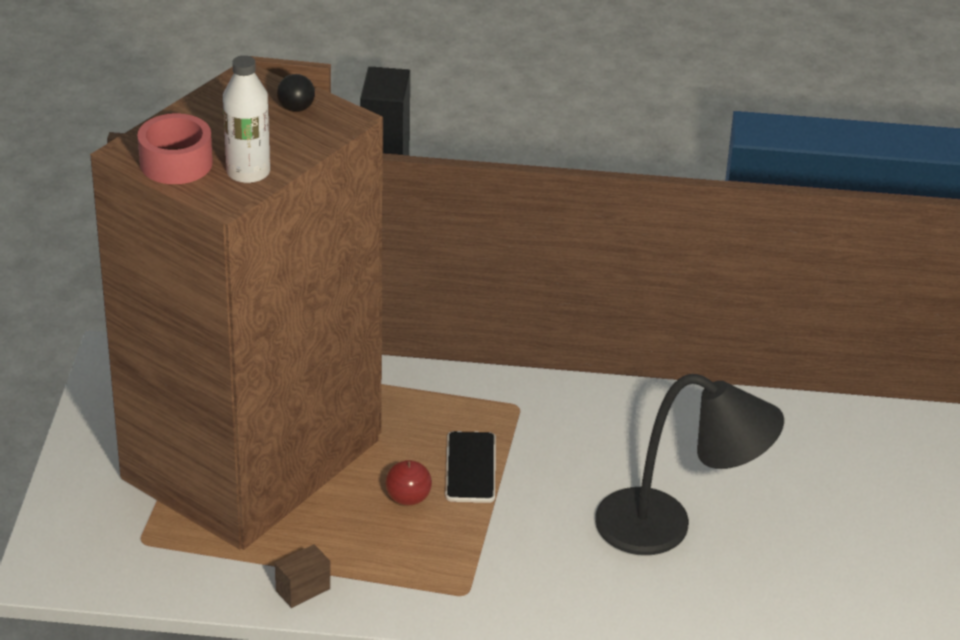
From where the picture was taken, the bottle at (246, 123) is about 10.0 ft away.
From the lens, the surface at (726, 312) is about 13.1 ft away.
Of the surface at (663, 100) and the phone at (470, 467), the one sitting further away is the surface at (663, 100).
The ball at (296, 92) is at a depth of 10.5 ft.
The camera depth at the surface at (235, 443) is 10.8 ft.
Along the camera's viewing axis, the surface at (387, 348) is 13.5 ft out.
distance from the ball at (296, 92) to the bottle at (246, 123) is roughly 0.6 ft
The distance from the camera to the surface at (651, 513) comes out to 11.4 ft.
